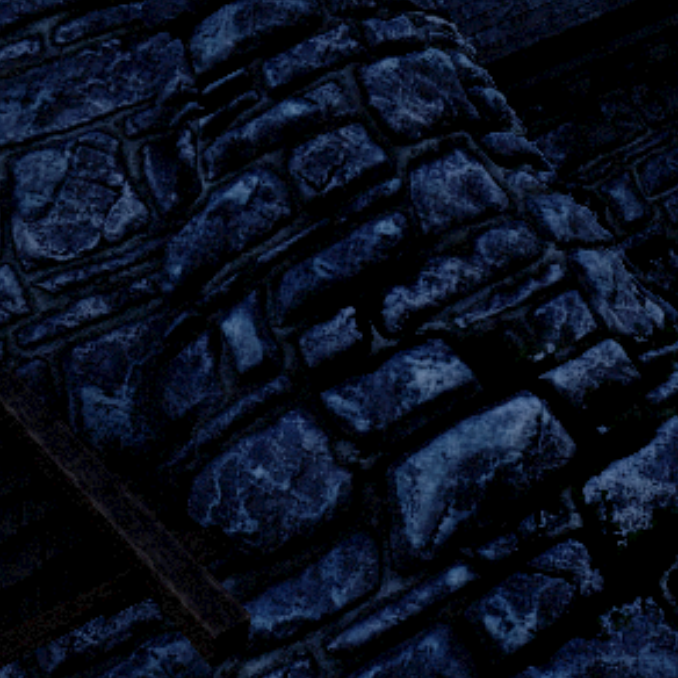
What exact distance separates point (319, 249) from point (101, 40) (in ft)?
7.17

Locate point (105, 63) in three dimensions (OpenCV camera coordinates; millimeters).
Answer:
(-1490, -1821, 4961)

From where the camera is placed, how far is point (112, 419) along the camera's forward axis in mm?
4650

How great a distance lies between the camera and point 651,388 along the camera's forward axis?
3.93m

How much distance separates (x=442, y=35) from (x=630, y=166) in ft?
12.2

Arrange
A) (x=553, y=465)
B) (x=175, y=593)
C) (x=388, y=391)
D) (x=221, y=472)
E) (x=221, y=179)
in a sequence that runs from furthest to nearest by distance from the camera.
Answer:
(x=221, y=179), (x=221, y=472), (x=388, y=391), (x=553, y=465), (x=175, y=593)

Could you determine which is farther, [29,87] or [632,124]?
[632,124]

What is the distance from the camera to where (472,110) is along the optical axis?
4.61m

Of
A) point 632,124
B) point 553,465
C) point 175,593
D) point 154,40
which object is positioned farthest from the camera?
point 632,124

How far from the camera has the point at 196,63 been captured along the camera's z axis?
15.6 feet

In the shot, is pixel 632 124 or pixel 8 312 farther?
pixel 632 124

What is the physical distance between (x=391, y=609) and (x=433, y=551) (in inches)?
12.1

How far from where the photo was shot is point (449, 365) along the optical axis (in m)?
3.82

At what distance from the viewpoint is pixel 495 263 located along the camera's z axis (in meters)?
4.10

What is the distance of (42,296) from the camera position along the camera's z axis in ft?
15.8

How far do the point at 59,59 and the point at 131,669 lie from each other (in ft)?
11.8

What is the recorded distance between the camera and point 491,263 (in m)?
4.09

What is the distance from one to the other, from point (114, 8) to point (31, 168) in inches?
46.9

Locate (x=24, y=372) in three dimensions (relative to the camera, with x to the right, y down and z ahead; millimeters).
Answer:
(-1721, 123, 4761)

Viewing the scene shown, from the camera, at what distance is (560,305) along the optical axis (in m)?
4.02

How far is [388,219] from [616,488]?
183cm

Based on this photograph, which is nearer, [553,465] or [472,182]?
[553,465]

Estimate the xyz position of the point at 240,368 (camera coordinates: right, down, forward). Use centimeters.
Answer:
(-48, 11, 423)
